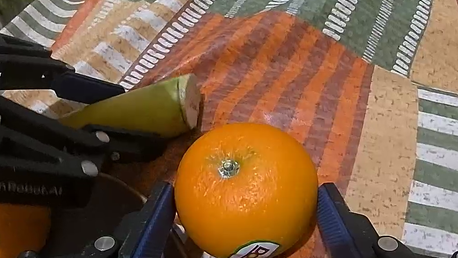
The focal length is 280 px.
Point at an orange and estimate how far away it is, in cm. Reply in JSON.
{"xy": [245, 191], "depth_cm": 9.6}
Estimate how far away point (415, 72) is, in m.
0.21
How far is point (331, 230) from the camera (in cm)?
9.0
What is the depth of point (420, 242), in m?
0.11
